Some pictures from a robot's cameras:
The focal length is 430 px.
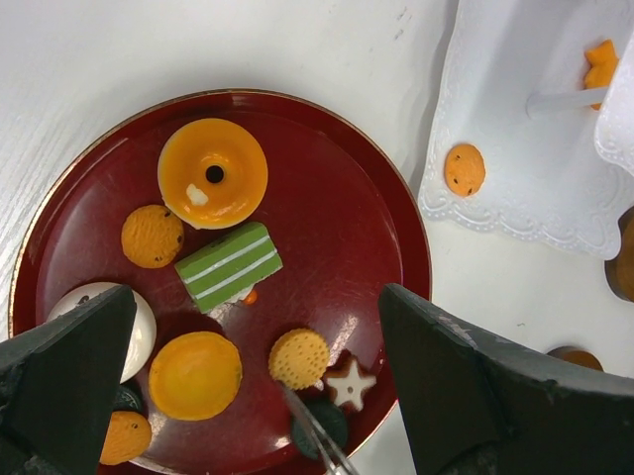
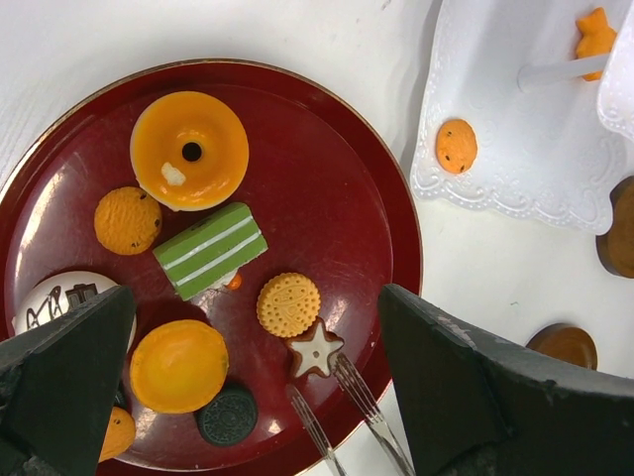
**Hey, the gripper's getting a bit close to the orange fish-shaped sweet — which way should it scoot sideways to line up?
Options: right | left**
right

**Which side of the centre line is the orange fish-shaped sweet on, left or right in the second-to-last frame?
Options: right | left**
right

